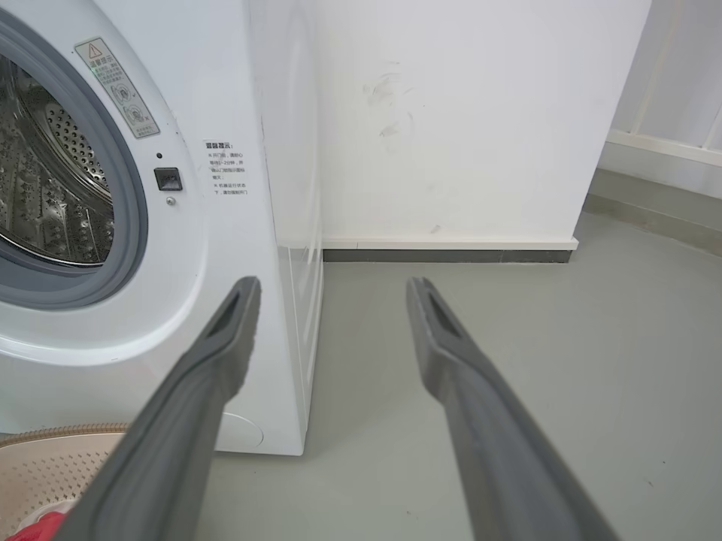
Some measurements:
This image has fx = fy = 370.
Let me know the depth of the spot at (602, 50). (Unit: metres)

Around 0.801 m

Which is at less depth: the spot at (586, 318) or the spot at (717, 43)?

The spot at (586, 318)

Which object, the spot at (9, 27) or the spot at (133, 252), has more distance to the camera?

The spot at (133, 252)

